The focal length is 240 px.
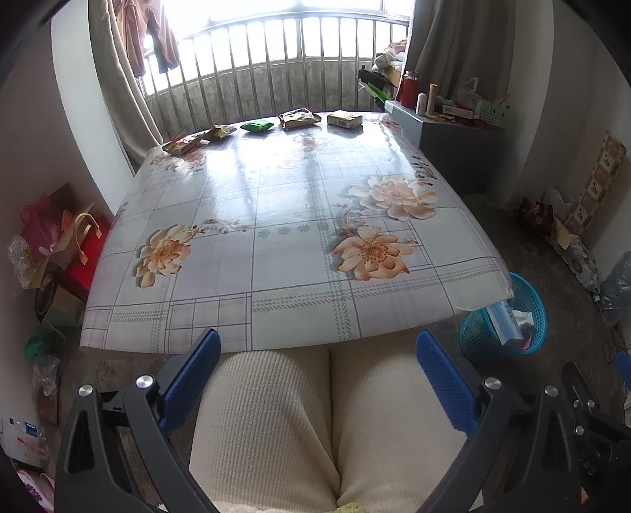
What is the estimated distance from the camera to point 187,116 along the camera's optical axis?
5.517ft

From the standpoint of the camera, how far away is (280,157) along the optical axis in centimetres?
42.5

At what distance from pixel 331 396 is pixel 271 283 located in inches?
5.37

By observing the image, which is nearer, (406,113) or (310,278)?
(310,278)

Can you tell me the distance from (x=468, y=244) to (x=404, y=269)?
10.7 cm

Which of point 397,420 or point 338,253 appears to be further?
point 338,253

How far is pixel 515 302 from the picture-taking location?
1.837ft

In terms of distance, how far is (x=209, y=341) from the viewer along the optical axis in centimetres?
10.2

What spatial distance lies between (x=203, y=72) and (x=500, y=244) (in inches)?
95.57

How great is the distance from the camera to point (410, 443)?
14.8 cm

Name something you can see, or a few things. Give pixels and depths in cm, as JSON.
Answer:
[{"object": "table", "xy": [276, 221], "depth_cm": 30.9}, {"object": "brown bag", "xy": [298, 118], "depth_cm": 52.5}, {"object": "green packet", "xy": [257, 126], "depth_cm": 51.2}, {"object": "yellow-red wrapper", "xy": [182, 144], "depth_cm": 51.0}, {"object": "pale box", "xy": [345, 119], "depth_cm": 49.4}]

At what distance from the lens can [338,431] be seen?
19.9 centimetres

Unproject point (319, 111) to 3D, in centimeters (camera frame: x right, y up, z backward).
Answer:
(3.0, 141.5, -189.6)

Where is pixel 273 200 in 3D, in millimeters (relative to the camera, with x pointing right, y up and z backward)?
(-62, 95, -337)

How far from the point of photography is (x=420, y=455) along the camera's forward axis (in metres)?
0.138

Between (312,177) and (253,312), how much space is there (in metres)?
0.241

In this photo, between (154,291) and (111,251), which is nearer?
(154,291)

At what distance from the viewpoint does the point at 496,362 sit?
0.569 m
